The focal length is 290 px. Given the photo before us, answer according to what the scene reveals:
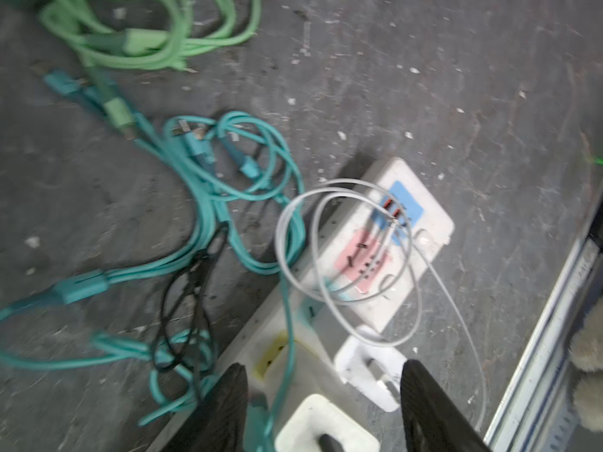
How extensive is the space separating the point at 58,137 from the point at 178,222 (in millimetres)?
79

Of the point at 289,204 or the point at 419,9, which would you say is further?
the point at 419,9

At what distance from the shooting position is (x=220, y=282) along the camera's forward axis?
215 millimetres

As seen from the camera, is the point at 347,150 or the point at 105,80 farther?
the point at 347,150

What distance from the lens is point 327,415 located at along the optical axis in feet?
0.488

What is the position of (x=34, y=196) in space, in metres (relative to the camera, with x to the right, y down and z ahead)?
(-0.154, -0.016, 0.183)

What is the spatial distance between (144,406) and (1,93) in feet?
0.643

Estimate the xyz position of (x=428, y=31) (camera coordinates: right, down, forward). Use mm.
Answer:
(108, -154, 233)

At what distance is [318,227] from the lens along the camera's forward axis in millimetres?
227

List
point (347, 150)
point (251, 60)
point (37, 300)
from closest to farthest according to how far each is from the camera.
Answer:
1. point (37, 300)
2. point (251, 60)
3. point (347, 150)

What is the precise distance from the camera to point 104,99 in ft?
0.552

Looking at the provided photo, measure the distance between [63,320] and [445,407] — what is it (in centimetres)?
21.9

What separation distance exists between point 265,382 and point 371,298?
8.4cm

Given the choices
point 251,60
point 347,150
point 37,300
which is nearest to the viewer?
point 37,300

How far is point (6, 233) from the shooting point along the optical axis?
18.2 cm

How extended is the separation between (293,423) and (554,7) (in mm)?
410

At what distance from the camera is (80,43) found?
0.507ft

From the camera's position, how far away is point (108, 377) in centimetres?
20.4

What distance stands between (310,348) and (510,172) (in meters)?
0.249

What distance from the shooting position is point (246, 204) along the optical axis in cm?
21.4

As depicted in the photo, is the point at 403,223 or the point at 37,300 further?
the point at 403,223

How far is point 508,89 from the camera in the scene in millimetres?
260

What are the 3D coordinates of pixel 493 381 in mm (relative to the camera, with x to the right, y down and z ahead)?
(202, 152, 294)
